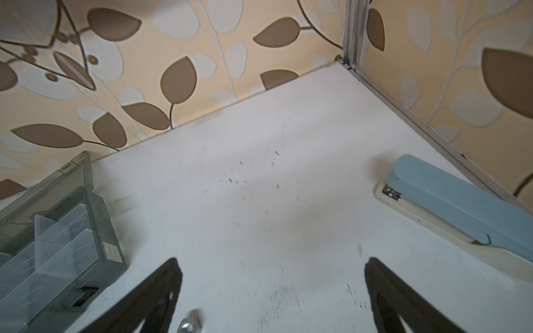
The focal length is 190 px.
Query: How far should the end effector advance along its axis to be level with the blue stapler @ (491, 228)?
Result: 2.8 inches
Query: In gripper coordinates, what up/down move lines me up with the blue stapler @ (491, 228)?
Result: down 1.7 inches
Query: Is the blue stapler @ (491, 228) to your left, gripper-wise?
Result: no
